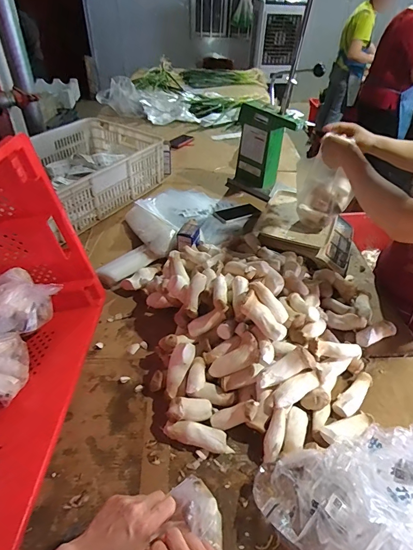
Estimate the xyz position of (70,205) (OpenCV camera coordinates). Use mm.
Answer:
(-400, -204, 1026)

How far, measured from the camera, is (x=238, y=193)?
1.33 meters

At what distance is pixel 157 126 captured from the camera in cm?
185.1

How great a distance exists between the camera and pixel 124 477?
584 millimetres

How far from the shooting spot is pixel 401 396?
69.7 centimetres

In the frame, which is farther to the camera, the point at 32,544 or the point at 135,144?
the point at 135,144

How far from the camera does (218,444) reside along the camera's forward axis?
0.61 metres

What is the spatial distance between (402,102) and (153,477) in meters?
2.70

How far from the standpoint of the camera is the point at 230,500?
559 mm

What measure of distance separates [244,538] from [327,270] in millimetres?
627

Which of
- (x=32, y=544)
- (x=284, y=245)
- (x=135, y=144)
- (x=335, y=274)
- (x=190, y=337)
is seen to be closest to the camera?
(x=32, y=544)

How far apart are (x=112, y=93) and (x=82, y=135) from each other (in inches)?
24.54

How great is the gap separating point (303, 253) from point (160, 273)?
0.41 metres

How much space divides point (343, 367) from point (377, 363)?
11.4 cm

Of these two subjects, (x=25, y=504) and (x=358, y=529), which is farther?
(x=25, y=504)

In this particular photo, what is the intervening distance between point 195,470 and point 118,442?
0.15 meters

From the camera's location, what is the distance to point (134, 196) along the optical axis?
1244 millimetres

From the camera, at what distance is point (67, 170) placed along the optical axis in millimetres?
1304

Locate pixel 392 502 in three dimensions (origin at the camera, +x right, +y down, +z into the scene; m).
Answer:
(0.230, 0.282, 0.429)

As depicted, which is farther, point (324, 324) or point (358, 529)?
point (324, 324)

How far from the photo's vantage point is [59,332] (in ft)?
2.62

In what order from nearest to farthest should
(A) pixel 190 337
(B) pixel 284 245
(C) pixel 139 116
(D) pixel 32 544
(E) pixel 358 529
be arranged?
(E) pixel 358 529
(D) pixel 32 544
(A) pixel 190 337
(B) pixel 284 245
(C) pixel 139 116

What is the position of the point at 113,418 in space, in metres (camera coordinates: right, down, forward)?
(-0.176, 0.272, 0.660)
